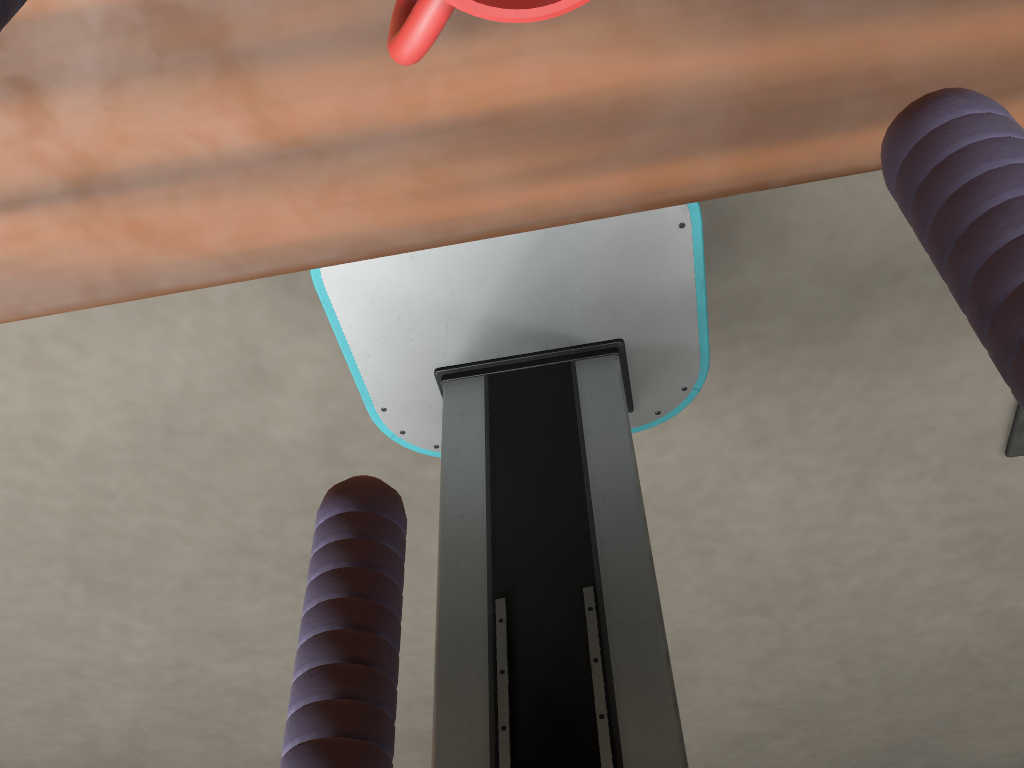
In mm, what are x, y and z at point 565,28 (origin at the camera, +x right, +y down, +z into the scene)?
(21, -139, 365)

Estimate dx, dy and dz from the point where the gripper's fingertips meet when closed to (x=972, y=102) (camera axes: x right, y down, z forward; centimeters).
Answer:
(6.5, -1.0, -2.0)

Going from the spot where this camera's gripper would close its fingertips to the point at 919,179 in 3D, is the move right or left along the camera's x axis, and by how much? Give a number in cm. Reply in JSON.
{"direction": "right", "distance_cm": 5.8}

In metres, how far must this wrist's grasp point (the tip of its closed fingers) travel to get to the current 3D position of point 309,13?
0.259

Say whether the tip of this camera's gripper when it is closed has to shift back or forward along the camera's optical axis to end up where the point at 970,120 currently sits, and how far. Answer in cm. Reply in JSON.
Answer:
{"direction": "back", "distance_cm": 2.3}

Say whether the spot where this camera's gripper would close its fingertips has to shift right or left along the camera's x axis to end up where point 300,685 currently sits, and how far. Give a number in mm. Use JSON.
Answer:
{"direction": "left", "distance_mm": 26}

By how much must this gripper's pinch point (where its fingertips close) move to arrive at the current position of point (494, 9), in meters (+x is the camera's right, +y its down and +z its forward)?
(0.002, -0.084, 0.135)

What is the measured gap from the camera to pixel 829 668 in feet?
7.990

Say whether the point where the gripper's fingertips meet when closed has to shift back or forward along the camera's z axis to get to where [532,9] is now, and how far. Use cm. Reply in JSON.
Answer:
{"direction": "forward", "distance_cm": 13.6}

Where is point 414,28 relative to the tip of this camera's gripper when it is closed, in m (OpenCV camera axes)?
(-0.023, -0.084, 0.149)

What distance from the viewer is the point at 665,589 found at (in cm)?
215.6

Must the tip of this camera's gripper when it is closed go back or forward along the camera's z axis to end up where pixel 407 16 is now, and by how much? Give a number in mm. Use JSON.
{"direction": "forward", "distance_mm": 176}

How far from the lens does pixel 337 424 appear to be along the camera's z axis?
1.740 meters

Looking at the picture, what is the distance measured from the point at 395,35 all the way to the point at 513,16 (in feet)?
0.143

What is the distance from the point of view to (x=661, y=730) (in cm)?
88.1

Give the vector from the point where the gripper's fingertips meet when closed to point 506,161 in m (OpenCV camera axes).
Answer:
(0.004, -0.071, 0.267)

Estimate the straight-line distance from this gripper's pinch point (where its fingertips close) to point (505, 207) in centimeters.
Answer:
28.8

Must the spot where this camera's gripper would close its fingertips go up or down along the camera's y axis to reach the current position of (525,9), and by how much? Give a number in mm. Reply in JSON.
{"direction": "up", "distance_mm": 84}
